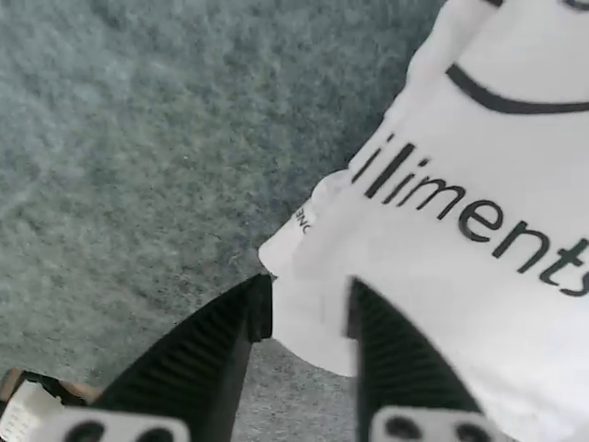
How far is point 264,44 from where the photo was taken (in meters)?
0.122

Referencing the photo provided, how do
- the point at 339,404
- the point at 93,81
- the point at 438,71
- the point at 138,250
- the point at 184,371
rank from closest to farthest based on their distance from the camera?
the point at 184,371 < the point at 438,71 < the point at 93,81 < the point at 138,250 < the point at 339,404

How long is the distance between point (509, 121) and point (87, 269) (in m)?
0.175

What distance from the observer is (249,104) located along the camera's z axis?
0.435 feet

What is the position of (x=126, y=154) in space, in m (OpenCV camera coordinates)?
(-0.064, -0.024, 0.150)

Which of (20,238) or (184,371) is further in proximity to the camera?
(20,238)

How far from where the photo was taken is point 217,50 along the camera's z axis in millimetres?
125

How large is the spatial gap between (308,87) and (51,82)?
8.7 centimetres

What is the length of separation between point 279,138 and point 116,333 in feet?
0.459

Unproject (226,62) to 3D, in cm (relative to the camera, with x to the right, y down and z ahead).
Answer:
(-2.3, -4.8, 12.6)

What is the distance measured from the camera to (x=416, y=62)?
117mm

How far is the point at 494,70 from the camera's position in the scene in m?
0.110

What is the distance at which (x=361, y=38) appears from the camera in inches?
4.62

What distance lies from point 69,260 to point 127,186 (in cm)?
5.5

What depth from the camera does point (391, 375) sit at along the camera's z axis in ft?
0.296

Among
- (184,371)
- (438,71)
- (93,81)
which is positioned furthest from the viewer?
(93,81)

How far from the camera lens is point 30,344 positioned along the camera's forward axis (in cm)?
22.6

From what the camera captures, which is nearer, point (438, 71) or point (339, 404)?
point (438, 71)

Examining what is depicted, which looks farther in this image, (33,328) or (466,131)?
(33,328)

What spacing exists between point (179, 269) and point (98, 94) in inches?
2.97

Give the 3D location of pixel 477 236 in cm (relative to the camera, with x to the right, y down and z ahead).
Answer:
(5.4, 0.5, 12.9)

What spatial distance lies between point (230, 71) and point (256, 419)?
0.190 m

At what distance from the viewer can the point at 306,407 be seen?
22.1cm
